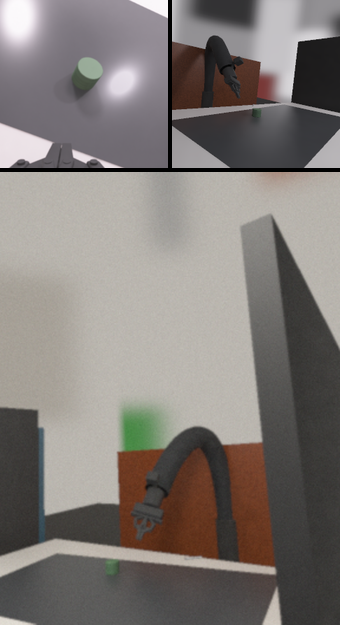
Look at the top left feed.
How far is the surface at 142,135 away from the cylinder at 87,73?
~0.098 m
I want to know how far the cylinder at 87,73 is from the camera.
~0.212 m
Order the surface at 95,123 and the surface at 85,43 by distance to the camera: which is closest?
the surface at 95,123
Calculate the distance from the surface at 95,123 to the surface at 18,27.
~0.161 m
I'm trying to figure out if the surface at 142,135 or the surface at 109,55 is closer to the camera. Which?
the surface at 142,135
